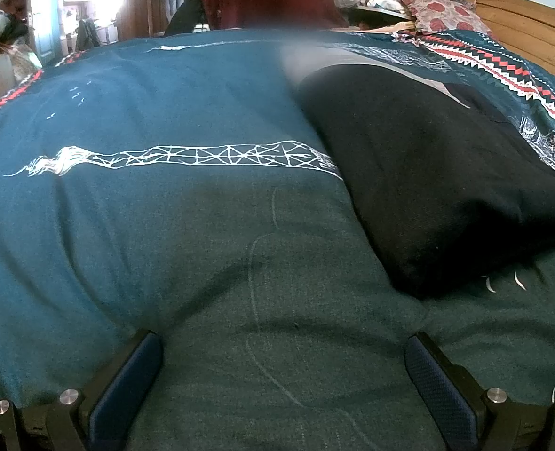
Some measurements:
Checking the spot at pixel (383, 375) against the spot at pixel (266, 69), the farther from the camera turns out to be the spot at pixel (266, 69).
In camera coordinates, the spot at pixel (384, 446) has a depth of 65mm.
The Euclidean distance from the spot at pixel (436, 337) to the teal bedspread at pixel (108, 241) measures 150mm.
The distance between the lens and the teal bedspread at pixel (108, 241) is 119mm.
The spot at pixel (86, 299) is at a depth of 98mm.
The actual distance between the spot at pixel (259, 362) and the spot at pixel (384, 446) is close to 50mm.
